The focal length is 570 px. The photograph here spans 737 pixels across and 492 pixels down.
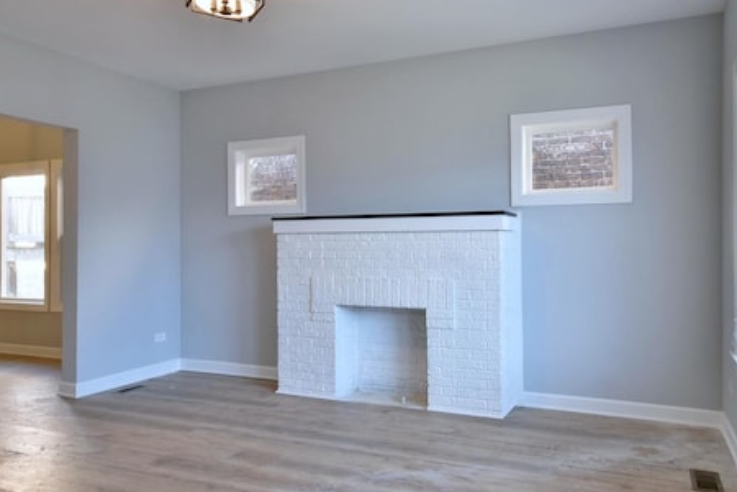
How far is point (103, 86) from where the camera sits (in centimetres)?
512

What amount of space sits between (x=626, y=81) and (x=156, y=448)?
13.0ft

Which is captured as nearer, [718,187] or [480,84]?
[718,187]

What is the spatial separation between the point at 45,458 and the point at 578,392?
3.50 metres

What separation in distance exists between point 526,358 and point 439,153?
176 cm

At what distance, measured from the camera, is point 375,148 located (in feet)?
15.9

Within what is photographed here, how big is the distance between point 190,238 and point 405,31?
301cm

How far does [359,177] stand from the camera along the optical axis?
4.92 m

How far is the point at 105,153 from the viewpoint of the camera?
5134 mm

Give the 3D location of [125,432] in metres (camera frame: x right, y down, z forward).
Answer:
(-1.61, 1.24, 3.94)

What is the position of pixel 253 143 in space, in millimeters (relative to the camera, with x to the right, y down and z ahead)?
(-1076, -968, 5436)

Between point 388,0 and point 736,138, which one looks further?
point 388,0

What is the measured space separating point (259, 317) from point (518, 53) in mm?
3258

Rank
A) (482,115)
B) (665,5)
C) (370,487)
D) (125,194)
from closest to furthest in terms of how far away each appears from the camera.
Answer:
1. (370,487)
2. (665,5)
3. (482,115)
4. (125,194)

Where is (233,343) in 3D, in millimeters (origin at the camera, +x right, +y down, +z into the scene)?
(-1281, 933, 5558)

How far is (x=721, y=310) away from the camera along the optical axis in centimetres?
361

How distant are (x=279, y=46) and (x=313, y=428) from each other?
2871 millimetres

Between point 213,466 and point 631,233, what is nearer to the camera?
point 213,466

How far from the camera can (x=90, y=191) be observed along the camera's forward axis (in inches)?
197

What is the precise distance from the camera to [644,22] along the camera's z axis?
12.5 feet

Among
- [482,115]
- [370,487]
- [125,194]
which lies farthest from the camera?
[125,194]

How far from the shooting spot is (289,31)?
416 centimetres

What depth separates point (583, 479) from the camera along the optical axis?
289 centimetres
